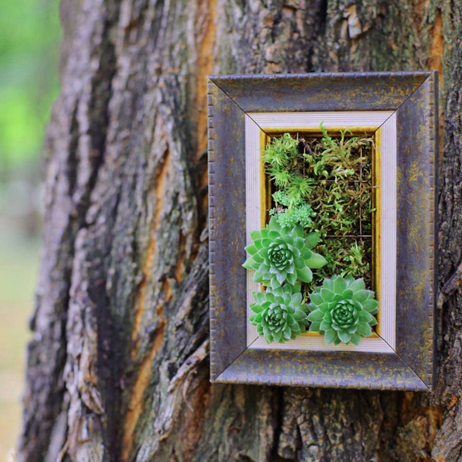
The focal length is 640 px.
- the vertical planter seen at (x=390, y=233) breadth: 199 mm
- the large succulent rosette seen at (x=282, y=255) breadth: 66 mm
- the vertical planter seen at (x=390, y=233) range from camera: 563 mm
- the large succulent rosette seen at (x=282, y=255) camera range: 547 mm
